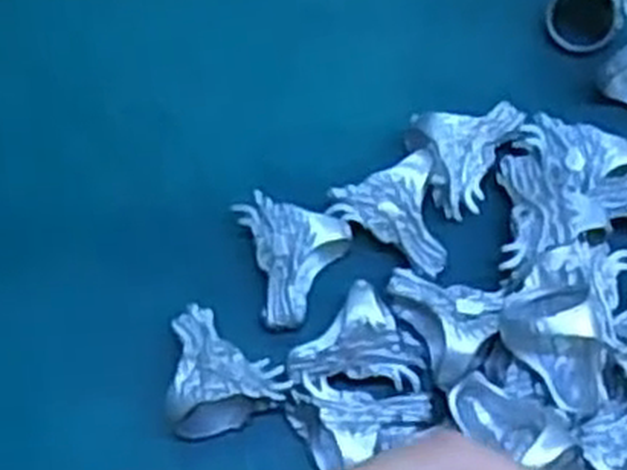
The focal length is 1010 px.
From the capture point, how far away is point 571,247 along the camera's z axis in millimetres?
290

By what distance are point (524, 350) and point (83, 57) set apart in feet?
0.553

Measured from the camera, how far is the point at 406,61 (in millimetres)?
329

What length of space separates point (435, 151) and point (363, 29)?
55 mm

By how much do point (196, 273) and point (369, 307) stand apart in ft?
0.189

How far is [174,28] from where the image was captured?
33.4cm

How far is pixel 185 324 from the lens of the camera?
29.2 centimetres

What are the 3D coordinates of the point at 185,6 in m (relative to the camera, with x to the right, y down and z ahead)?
(-0.043, -0.076, 0.336)

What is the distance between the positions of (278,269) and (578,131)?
97 millimetres

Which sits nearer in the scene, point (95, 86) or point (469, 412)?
point (469, 412)

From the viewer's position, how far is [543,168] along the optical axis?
0.303m

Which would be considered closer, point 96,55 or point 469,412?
point 469,412

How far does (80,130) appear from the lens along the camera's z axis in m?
0.321

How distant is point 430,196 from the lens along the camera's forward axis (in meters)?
0.315

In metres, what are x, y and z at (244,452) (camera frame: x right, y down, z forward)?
(-0.020, 0.064, 0.295)

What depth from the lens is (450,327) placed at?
0.931 feet

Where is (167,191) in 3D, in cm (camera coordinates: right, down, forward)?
(-4.6, -1.4, 31.5)

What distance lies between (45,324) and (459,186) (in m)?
0.131

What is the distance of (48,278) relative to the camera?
30.8 cm

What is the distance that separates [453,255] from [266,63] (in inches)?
3.43

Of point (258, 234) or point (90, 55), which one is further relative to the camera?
point (90, 55)
